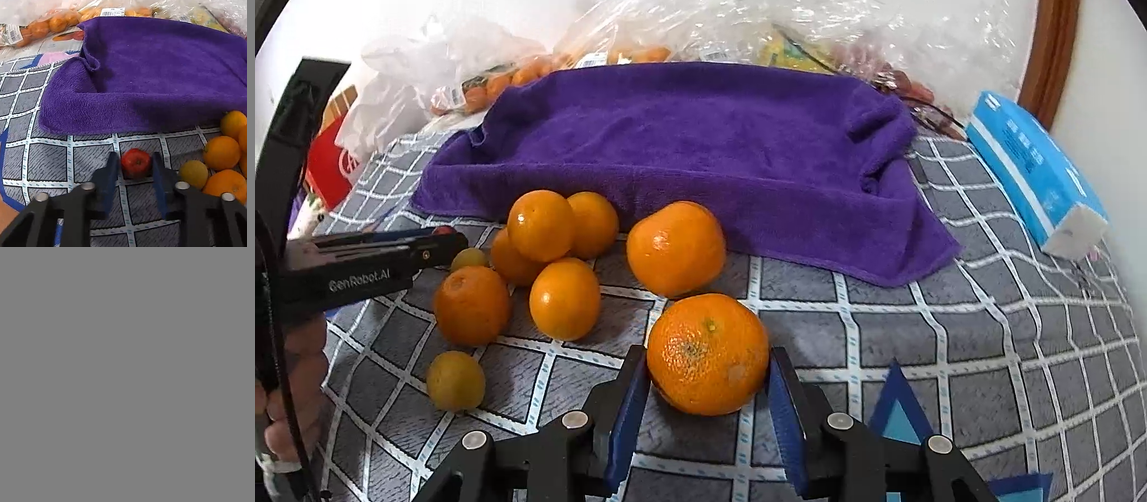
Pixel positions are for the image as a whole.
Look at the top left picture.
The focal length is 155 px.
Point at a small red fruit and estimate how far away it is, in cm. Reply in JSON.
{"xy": [136, 162], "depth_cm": 11.2}
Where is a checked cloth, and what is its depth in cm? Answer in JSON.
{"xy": [46, 164], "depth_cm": 10.9}
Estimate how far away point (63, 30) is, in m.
0.27
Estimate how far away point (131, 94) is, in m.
0.12
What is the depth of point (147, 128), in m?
0.14
